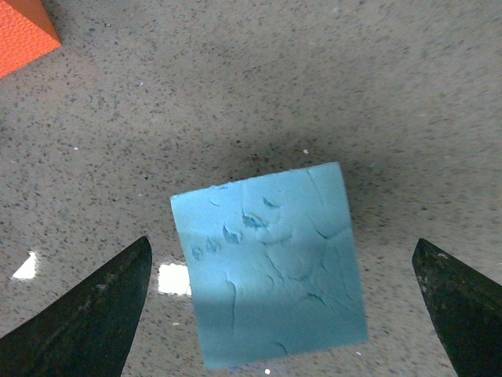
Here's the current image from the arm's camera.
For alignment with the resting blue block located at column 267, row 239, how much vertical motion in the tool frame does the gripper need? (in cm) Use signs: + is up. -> +0.6
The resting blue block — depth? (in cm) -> 10.1
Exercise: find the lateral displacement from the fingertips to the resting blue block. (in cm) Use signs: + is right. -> -0.3
